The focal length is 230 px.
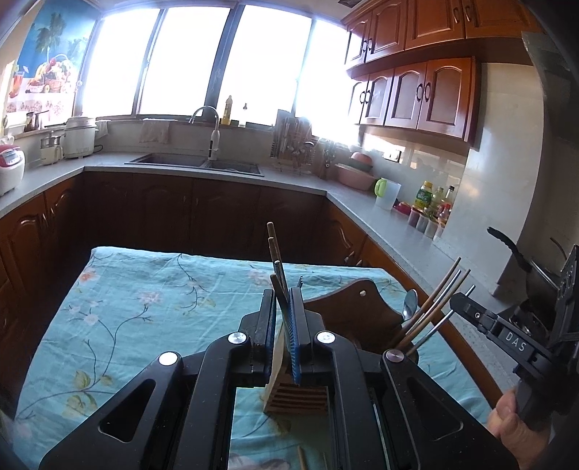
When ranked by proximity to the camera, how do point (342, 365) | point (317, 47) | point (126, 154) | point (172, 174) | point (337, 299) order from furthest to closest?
1. point (317, 47)
2. point (126, 154)
3. point (172, 174)
4. point (337, 299)
5. point (342, 365)

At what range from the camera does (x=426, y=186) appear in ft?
3.49

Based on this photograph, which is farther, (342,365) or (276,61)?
(276,61)

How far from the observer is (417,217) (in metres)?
0.96

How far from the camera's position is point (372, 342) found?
0.710 ft

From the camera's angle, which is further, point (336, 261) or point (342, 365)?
point (336, 261)

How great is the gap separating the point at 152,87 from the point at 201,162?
0.91m

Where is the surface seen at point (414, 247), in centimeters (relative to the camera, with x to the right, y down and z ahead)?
(45.3, 4.5, 72.7)

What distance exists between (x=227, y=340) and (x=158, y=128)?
1.71m

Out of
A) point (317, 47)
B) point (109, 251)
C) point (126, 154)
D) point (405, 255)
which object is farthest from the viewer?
point (317, 47)

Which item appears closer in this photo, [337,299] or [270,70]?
[337,299]

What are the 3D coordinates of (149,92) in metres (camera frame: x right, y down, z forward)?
(-1.116, -1.167, 1.292)

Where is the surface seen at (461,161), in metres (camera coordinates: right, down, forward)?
(0.901, -0.382, 0.874)

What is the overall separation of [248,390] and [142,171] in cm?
111.9

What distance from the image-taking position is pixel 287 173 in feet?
4.73

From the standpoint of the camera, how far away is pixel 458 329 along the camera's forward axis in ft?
1.25

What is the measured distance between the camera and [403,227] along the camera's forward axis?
3.074ft

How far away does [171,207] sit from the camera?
106.8cm

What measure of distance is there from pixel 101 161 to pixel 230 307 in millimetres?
1309

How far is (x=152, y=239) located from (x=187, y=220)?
25.5 cm

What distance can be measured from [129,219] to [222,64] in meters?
1.34

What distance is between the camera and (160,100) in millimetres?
1348

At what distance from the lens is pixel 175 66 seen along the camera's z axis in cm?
125.2
